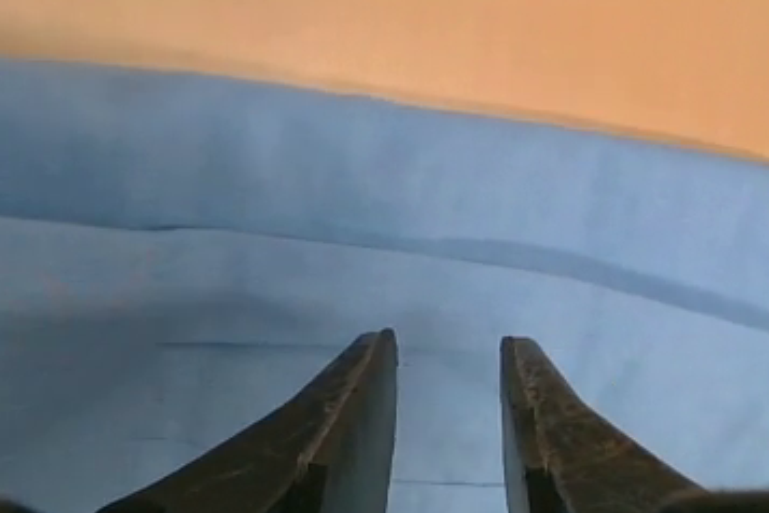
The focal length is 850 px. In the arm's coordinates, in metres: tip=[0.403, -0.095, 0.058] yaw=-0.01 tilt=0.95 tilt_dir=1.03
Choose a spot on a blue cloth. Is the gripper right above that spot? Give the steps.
Blue cloth: pixel (65, 270)
Going straight down, the gripper lands at: (337, 315)
Offset right in the picture ≈ -0.054 m
Offset up in the picture ≈ 0.014 m
Picture right, in the arm's axes = (cos(yaw), sin(yaw)) = (cos(-0.01), sin(-0.01)) = (1.000, -0.010)
Picture up, in the arm's axes = (-sin(yaw), cos(yaw)) = (0.010, 1.000)
Move = offset right × picture right + offset up × picture up = -0.054 × (1.000, -0.010) + 0.014 × (0.010, 1.000) = (-0.054, 0.015) m
Target = tip + move = (0.403, -0.095) + (-0.054, 0.015) = (0.349, -0.080) m
Length of the move = √((-0.054)² + 0.015²) = 0.056 m
Lined up (within 0.02 m)? 0.056 ≥ 0.02, so no
